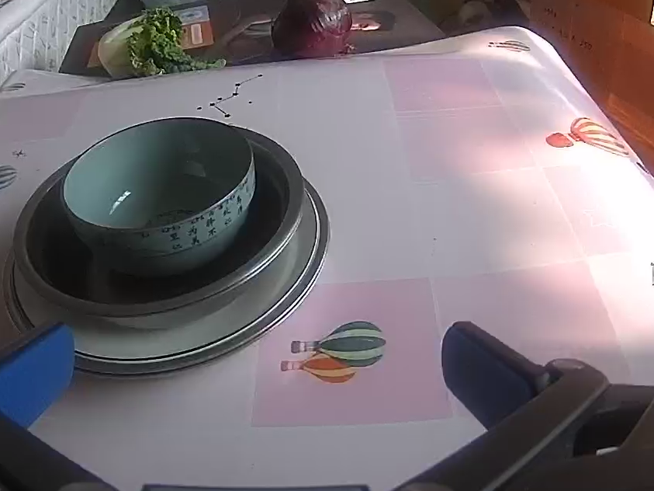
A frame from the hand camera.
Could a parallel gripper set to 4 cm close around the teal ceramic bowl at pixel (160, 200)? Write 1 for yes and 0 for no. 0
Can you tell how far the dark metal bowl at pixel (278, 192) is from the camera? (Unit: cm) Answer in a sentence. The depth is 33.0 cm.
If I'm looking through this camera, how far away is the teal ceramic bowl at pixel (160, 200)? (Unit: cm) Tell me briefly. 37.8 cm.
